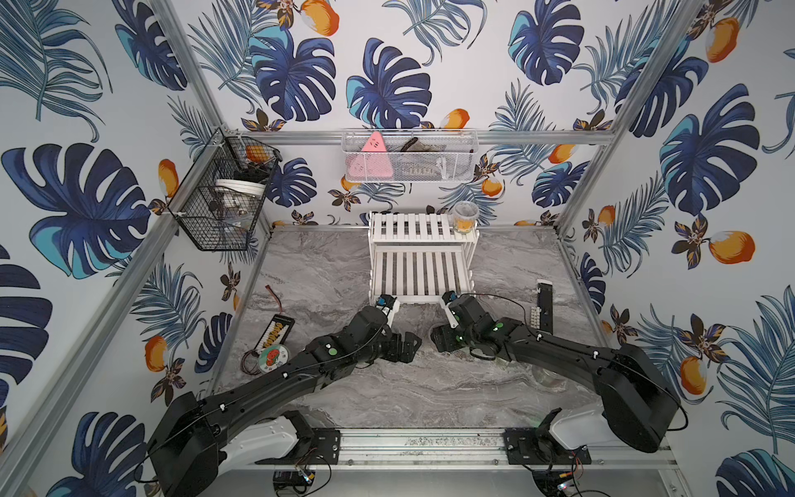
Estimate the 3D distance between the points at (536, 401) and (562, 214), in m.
0.748
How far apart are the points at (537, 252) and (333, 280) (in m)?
0.765
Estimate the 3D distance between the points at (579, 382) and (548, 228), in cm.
90.4
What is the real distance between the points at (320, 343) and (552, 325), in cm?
73.7
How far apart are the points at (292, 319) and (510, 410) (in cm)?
68.5
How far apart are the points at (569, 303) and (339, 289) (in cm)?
77.4
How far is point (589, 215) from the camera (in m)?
1.112
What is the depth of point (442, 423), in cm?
79.8
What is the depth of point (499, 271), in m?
1.111
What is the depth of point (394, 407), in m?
0.824
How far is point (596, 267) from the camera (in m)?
1.065
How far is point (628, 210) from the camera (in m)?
0.914
